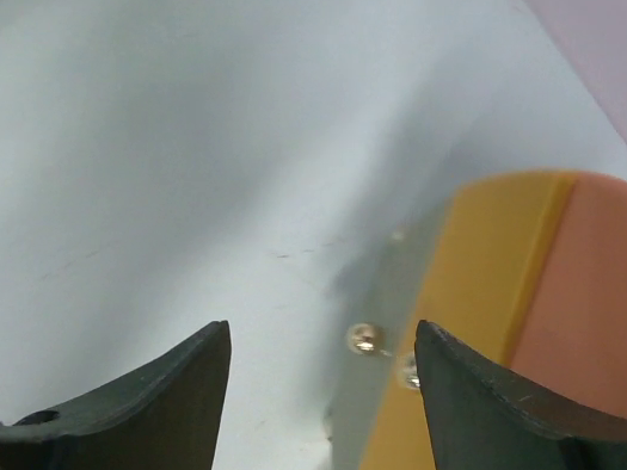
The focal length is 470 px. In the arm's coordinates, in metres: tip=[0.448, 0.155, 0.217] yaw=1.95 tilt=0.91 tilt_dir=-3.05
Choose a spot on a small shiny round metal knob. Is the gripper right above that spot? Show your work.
Small shiny round metal knob: pixel (363, 335)
Going straight down, the gripper lands at: (231, 292)
Error right in the picture ≈ 0.075 m
Error up in the picture ≈ -0.026 m
Picture right, in the arm's axes = (cos(yaw), sin(yaw)) = (cos(1.95), sin(1.95)) = (-0.370, 0.929)
Picture up, in the arm's axes = (-sin(yaw), cos(yaw)) = (-0.929, -0.370)
Move = error right * picture right + error up * picture up = 0.075 * (-0.370, 0.929) + (-0.026) * (-0.929, -0.370) = (-0.004, 0.079) m
New position = tip + move = (0.448, 0.155) + (-0.004, 0.079) = (0.444, 0.234) m
Length of the move = sqrt((-0.004)^2 + 0.079^2) = 0.079 m
Lined up (within 0.02 m)? 0.079 >= 0.02, so no
